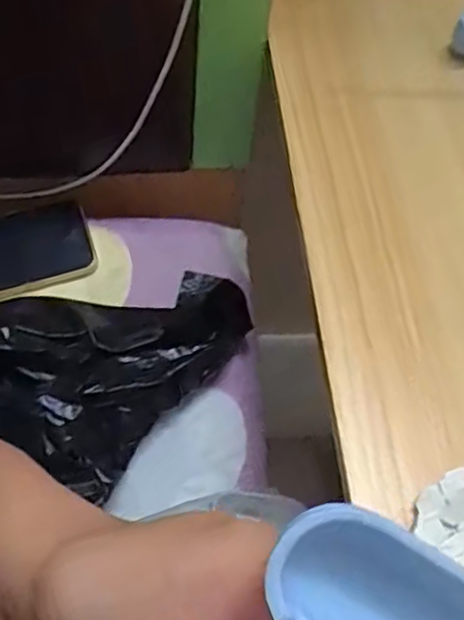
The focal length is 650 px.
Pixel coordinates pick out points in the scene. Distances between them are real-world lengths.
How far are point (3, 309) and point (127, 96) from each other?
0.649 ft

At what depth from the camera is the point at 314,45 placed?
0.480 metres

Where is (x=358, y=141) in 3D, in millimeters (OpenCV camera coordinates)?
(87, -116, 452)

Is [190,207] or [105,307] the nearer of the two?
[105,307]

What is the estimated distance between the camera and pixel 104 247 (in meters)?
0.551

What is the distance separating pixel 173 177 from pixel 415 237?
0.239 meters

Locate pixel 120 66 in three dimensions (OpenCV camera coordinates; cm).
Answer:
(-7.1, -15.5, 41.4)

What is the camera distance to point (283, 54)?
1.544 ft

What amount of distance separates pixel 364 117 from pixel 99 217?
0.252 metres

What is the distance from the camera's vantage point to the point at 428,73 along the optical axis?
0.487m

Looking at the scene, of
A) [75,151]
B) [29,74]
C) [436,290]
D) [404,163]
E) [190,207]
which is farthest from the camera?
[190,207]

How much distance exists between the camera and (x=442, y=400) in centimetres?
37.7

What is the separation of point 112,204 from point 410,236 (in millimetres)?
275

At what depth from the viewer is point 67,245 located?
0.545 metres

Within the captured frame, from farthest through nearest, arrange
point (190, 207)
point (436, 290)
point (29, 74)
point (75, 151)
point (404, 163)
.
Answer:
point (190, 207) → point (75, 151) → point (404, 163) → point (436, 290) → point (29, 74)

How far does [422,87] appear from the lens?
1.570 ft

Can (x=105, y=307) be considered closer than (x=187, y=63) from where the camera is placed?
No

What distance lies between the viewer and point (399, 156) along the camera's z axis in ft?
1.480

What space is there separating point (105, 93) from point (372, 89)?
0.188 m

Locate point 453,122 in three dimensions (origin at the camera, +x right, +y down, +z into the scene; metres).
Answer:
(0.157, -0.133, 0.469)

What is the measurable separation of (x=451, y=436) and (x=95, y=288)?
1.021 feet

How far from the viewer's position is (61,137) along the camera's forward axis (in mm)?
467

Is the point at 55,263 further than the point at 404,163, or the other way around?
the point at 55,263
